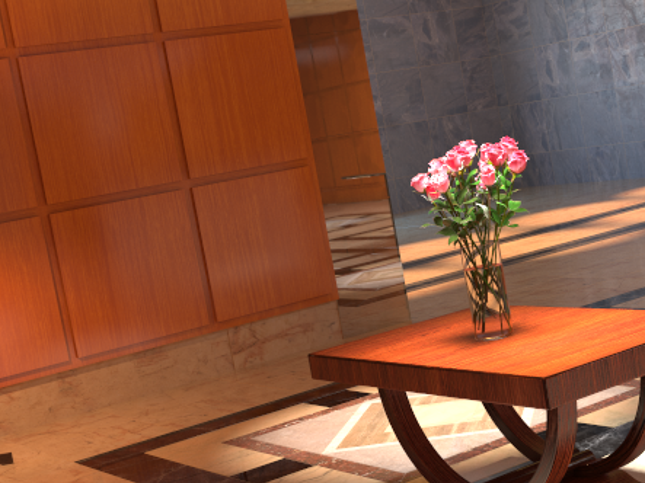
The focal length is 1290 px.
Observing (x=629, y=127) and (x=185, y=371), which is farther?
(x=629, y=127)

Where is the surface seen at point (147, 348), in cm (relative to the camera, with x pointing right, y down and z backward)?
(-92, 57, -699)

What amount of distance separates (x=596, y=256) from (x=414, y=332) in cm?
529

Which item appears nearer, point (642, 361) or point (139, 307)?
point (642, 361)

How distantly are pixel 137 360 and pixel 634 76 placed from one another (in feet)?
32.9

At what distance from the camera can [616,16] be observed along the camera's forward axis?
15496 mm

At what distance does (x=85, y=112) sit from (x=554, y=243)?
4851 millimetres

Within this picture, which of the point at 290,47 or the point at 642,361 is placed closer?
the point at 642,361

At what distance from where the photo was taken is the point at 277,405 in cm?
611

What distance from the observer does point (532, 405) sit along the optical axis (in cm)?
323

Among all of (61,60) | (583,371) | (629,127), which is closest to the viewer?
(583,371)

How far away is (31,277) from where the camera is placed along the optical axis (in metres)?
6.67

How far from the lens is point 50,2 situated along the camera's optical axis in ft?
22.1

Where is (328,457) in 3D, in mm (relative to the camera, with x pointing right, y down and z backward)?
(24, 827, -4954)

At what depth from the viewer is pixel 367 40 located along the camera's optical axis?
1666cm

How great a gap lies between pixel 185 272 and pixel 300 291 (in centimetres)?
72

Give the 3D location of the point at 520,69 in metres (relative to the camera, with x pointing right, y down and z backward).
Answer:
(2.66, -2.32, -17.19)

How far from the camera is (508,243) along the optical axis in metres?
11.1

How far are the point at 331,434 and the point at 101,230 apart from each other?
211 centimetres

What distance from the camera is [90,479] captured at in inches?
210

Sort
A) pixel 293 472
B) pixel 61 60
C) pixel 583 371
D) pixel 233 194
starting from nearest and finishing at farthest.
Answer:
pixel 583 371, pixel 293 472, pixel 61 60, pixel 233 194

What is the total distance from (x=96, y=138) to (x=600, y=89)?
10.3 meters

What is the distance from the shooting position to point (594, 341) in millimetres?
3510
